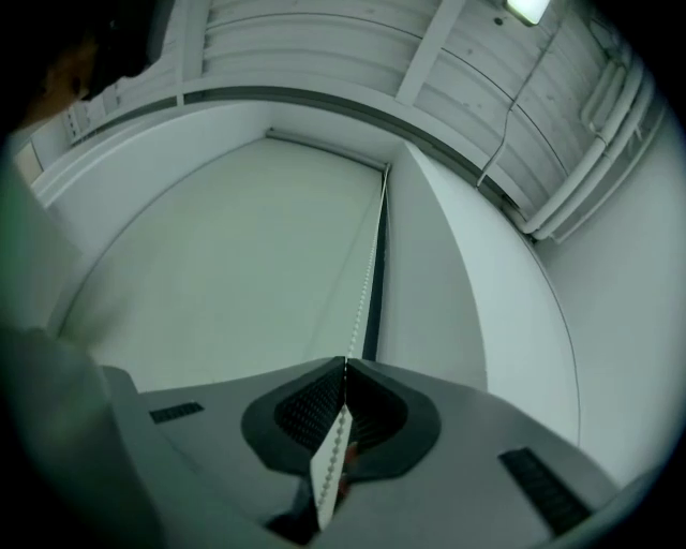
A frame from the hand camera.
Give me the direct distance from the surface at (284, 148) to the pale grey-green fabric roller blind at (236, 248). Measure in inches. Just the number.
26.8
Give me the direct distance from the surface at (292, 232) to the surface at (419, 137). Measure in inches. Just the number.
45.3
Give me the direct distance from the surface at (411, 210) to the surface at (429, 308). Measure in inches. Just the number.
11.0
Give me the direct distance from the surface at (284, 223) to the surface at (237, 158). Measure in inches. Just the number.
18.8
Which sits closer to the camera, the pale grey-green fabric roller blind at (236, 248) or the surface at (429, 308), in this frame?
surface at (429, 308)
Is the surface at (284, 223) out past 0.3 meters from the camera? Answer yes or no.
Yes.
